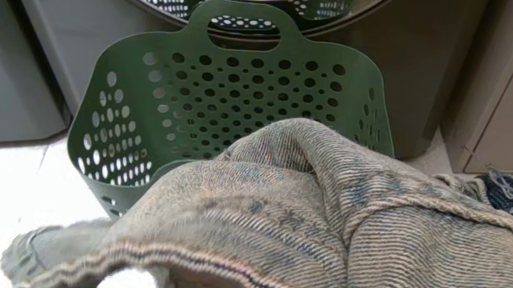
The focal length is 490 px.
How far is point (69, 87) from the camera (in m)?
0.797
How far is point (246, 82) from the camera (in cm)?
71.8
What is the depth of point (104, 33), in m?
0.692
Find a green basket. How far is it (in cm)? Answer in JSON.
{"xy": [183, 94], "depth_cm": 73.8}
